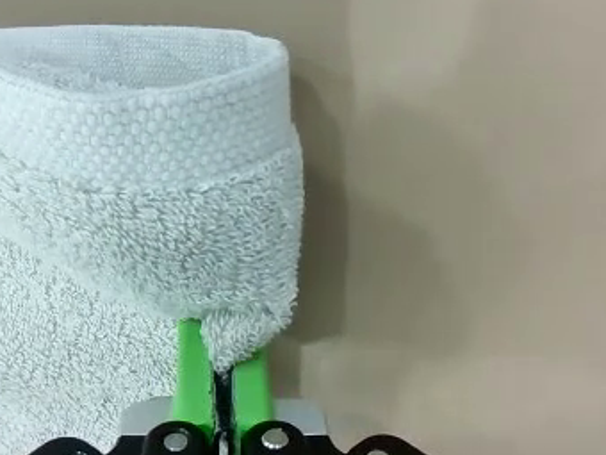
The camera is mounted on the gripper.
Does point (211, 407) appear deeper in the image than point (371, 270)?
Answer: no
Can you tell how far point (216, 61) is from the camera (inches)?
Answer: approximately 5.4 inches
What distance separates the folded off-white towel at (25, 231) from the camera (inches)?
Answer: approximately 5.8 inches
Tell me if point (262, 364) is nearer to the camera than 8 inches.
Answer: yes
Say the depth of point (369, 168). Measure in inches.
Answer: approximately 5.7 inches
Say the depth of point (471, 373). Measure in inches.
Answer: approximately 6.0 inches
